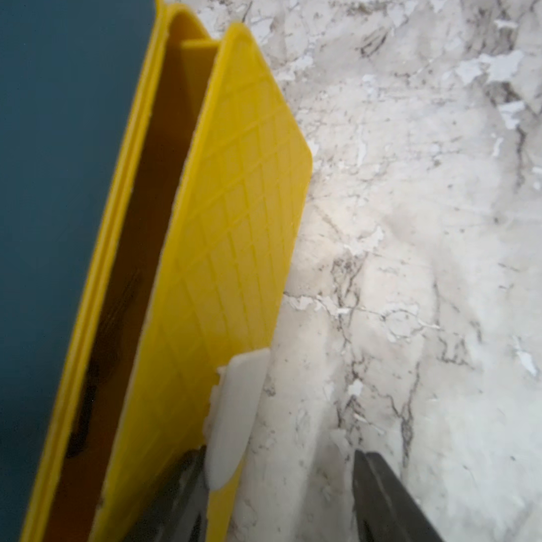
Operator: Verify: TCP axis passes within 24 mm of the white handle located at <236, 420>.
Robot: yep
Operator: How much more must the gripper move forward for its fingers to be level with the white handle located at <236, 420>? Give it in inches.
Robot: I'd say 0.5 in.
